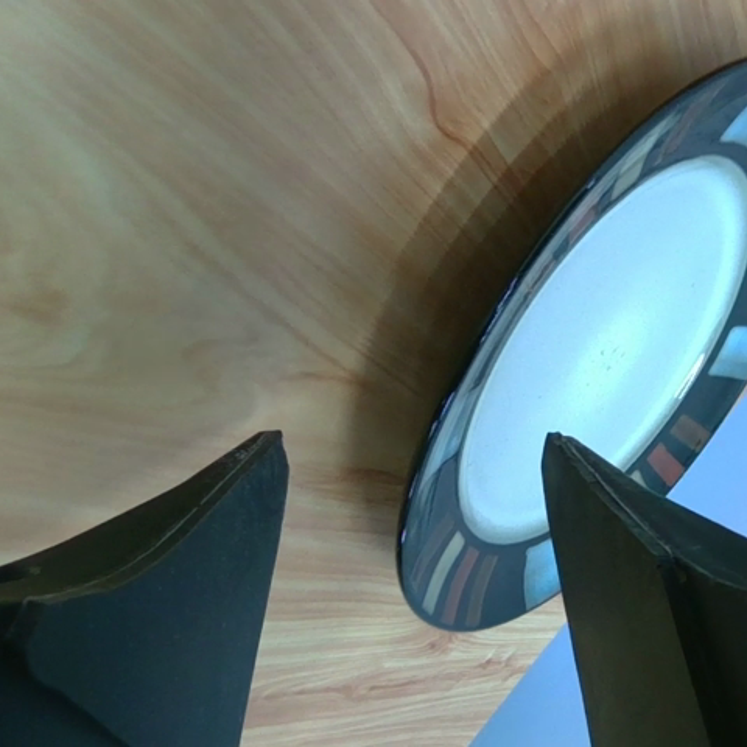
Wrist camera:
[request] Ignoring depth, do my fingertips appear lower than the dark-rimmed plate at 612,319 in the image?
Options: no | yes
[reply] yes
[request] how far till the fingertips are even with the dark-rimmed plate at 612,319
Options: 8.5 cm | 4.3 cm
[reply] 8.5 cm
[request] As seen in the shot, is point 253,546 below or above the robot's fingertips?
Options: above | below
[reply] below
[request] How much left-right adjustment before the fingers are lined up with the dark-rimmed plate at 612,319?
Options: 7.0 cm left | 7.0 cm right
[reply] 7.0 cm right
